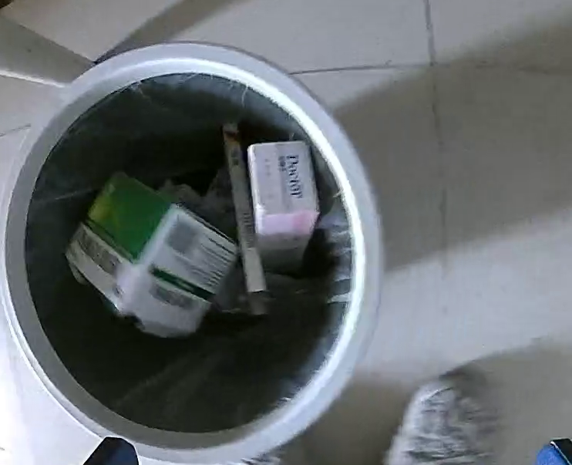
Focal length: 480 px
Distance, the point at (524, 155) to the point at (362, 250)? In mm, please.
331 mm.
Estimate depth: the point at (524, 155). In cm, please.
47.4 cm.
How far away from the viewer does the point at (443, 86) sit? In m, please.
0.486 m.
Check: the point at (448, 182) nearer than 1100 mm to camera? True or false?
True.
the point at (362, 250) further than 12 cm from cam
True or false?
True.
